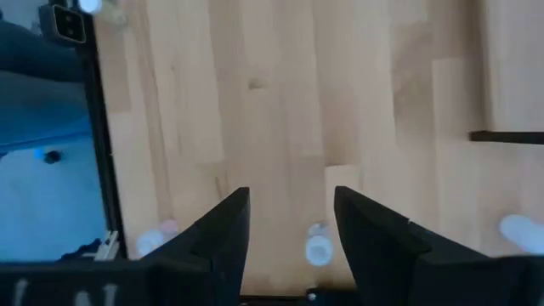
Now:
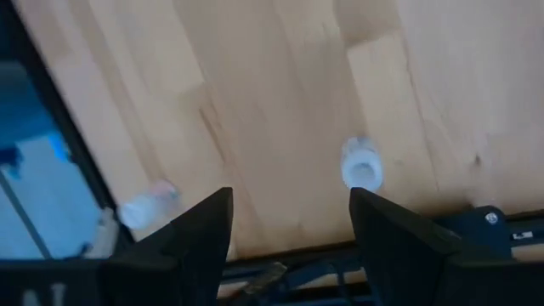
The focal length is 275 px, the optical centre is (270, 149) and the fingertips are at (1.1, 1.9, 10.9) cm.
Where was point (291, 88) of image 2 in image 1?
[284, 180]
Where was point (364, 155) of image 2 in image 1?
[322, 241]
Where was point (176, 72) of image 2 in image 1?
[206, 148]
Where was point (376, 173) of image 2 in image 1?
[328, 256]
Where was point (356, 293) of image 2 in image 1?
out of view
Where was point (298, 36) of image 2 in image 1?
[296, 148]
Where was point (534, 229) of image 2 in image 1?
out of view
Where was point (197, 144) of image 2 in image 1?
[206, 201]
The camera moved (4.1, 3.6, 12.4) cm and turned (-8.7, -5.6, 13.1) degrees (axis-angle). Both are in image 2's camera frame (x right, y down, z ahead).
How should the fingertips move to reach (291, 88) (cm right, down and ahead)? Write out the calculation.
Same point in image 1: (284, 180)
Lens distortion: small
Corrected for the turn = (284, 180) rotated by (8.7, 5.6, -13.1) degrees = (313, 131)
Disparity in y = 131 − 88 = 43 px
Pixels from centre = 131 − 149 = -18 px
Depth = (focal length × move down − pixels from centre × move ahead) / disparity = (275 × 3.6 − (-18) × 12.4) / 43 = (990 − (-223.2)) / 43 = 1213.2 / 43 = 28.2 cm
Right of the camera = (x − centre x) × depth / focal length = (291 − 270) × 28.2 / 275 = 2.2 cm
Down from the camera = (y − centre y) × depth / focal length = (88 − 149) × 28.2 / 275 = -6.3 cm
Offset = (right, down, depth) − fingertips = (2.2, -6.3, 28.2) − (1.1, 1.9, 10.9) = (1.1, -8.2, 17.3) cm
Would the fingertips close on that exact spot? no
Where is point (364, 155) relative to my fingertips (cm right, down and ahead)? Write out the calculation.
Same point in image 1: (322, 241)
Lens distortion: small
Corrected for the turn = (322, 241) rotated by (8.7, 5.6, -13.1) degrees = (363, 182)
Disparity in y = 182 − 155 = 27 px
Pixels from centre = 182 − 149 = 33 px
Depth = (focal length × move down − pixels from centre × move ahead) / disparity = (275 × 3.6 − 33 × 12.4) / 27 = (990 − 409.2) / 27 = 580.8 / 27 = 21.5 cm
Right of the camera = (x − centre x) × depth / focal length = (364 − 270) × 21.5 / 275 = 7.3 cm
Down from the camera = (y − centre y) × depth / focal length = (155 − 149) × 21.5 / 275 = 0.5 cm
Offset = (right, down, depth) − fingertips = (7.3, 0.5, 21.5) − (1.1, 1.9, 10.9) = (6.2, -1.4, 10.6) cm
Would the fingertips close on that exact spot? no
